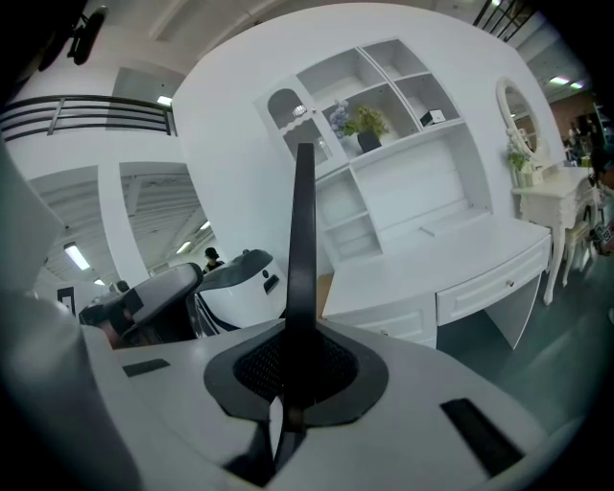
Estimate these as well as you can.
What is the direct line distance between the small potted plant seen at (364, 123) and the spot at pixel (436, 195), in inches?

Looks like 24.8 in.

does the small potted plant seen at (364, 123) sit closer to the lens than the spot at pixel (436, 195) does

yep

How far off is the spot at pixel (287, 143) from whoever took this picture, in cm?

Around 68.5 cm.

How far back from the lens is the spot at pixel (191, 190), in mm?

I'd estimate 2064 mm.

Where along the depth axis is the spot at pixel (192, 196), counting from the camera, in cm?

That's 224.6 cm.

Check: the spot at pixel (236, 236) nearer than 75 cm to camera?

nope

